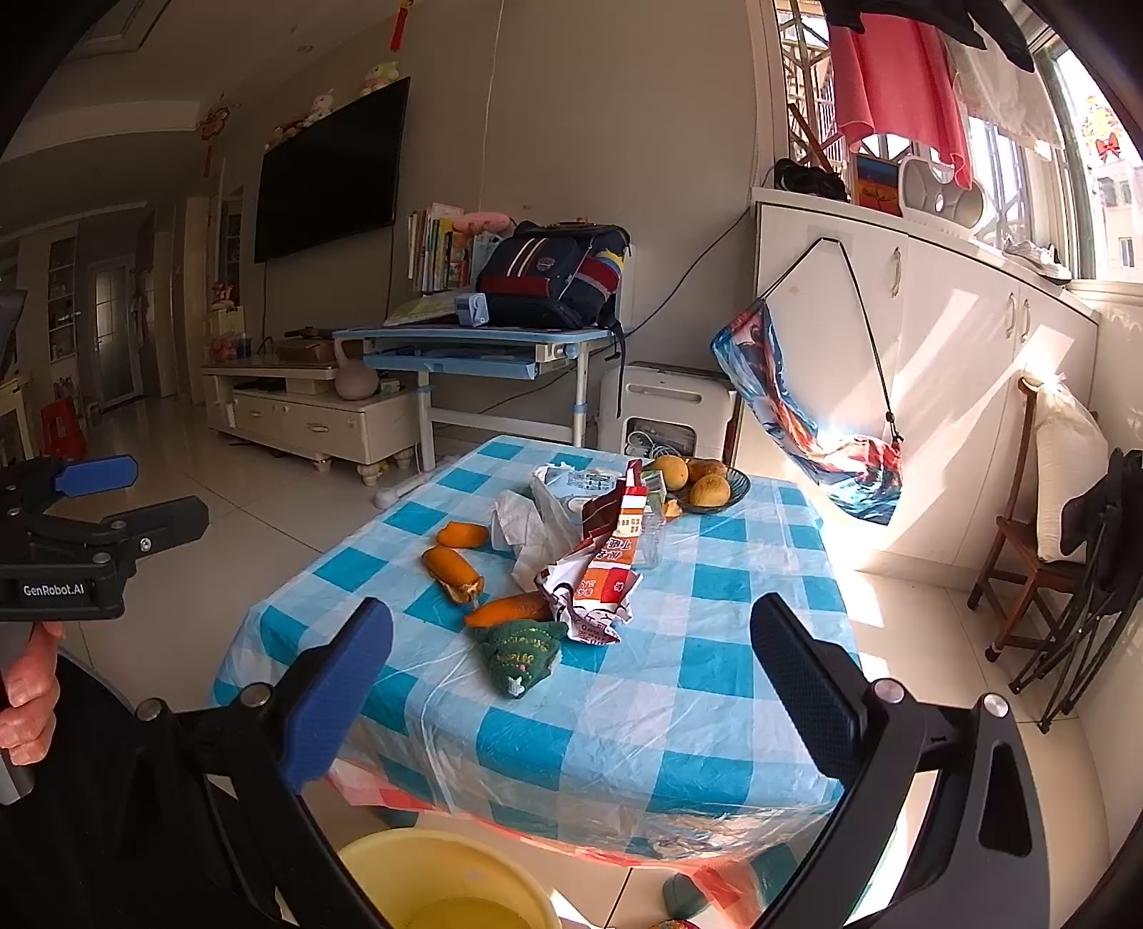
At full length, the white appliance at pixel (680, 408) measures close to 36 cm.
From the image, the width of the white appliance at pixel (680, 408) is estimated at 22 cm.
